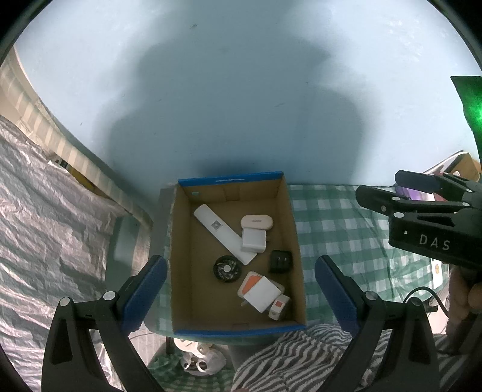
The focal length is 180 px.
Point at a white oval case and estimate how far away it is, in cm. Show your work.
Pixel: (257, 222)
Edges: (240, 222), (273, 222)
Size in pixels = 273 - 240 = 33 px
True size ≈ 7.7 cm
Depth = focal length * true size / size in pixels = 180 * 7.7 / 33 = 42.0 cm
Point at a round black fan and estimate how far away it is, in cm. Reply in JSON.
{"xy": [226, 268], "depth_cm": 37.9}
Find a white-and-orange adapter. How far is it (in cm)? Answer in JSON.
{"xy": [260, 289], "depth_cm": 32.9}
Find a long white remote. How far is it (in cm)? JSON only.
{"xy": [224, 234], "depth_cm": 43.2}
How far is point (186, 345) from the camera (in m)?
0.673
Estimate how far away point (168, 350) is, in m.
0.754
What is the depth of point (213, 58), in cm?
21.3
